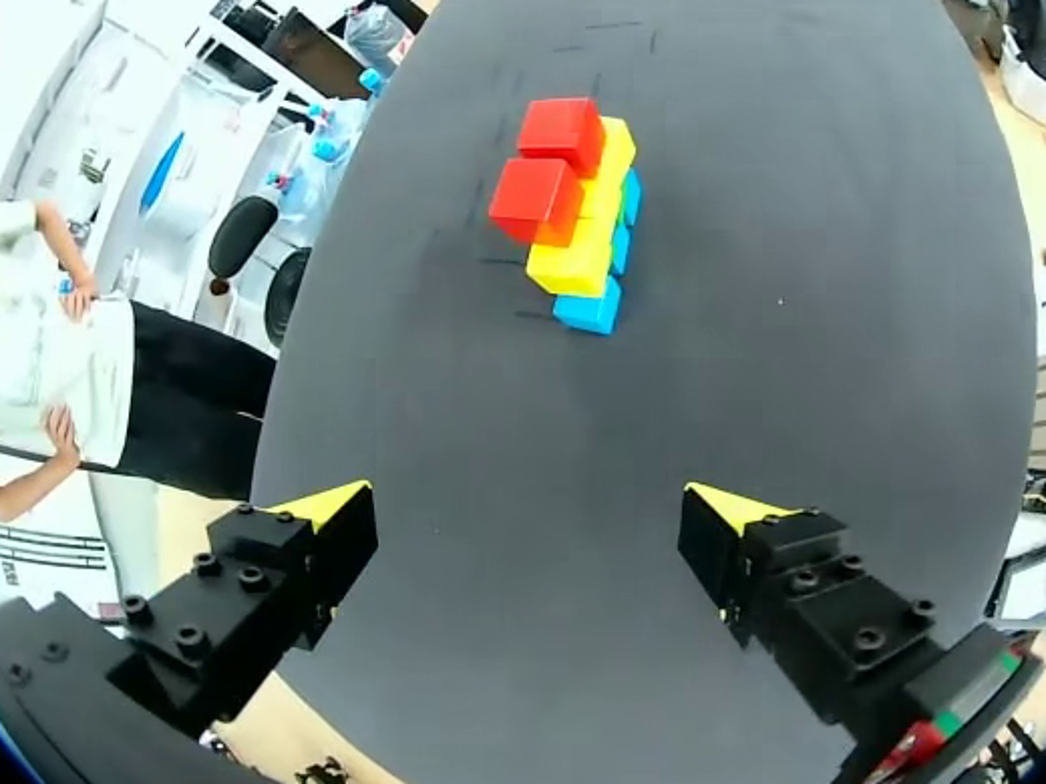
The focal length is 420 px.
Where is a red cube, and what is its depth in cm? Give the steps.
Position in the image: (534, 206)
Opposite edges: (523, 242), (551, 160)
Size in pixels = sqrt((551 - 523)^2 + (242 - 160)^2) = 87 px
Physical size: about 3.9 cm
Distance = focal length * physical size / size in pixels = 420 * 3.9 / 87 = 18.8 cm
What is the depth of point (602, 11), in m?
0.343
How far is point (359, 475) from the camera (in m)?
0.331
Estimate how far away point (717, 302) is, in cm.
24.1
